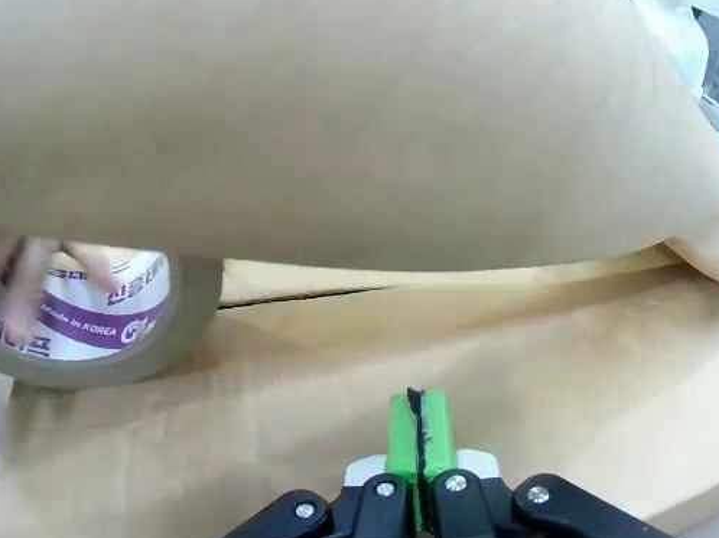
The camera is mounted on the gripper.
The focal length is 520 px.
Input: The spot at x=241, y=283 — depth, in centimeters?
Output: approx. 22.0 centimeters
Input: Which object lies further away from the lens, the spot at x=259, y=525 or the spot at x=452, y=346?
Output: the spot at x=452, y=346
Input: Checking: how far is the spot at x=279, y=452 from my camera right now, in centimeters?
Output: approx. 15.3 centimeters
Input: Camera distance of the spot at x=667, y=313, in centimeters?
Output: approx. 19.3 centimeters
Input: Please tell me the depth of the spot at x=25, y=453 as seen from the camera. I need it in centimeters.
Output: approx. 14.9 centimeters
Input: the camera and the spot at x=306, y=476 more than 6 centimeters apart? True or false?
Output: true
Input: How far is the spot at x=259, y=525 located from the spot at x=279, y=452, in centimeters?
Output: approx. 6.6 centimeters
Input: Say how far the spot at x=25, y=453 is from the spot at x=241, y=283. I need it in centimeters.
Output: approx. 11.4 centimeters
